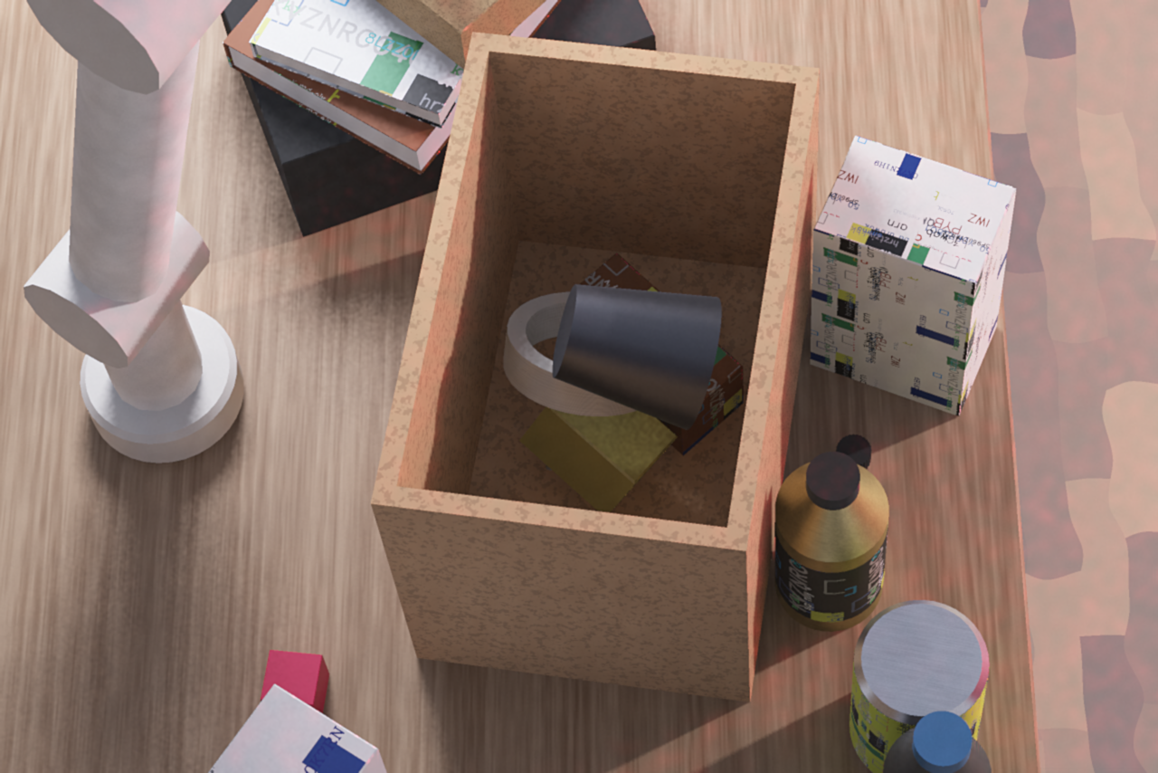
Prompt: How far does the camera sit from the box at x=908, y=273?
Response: 1.64 m.

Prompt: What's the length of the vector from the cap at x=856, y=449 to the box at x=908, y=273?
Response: 0.15 m.

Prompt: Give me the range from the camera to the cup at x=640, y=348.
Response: 1.60 m.

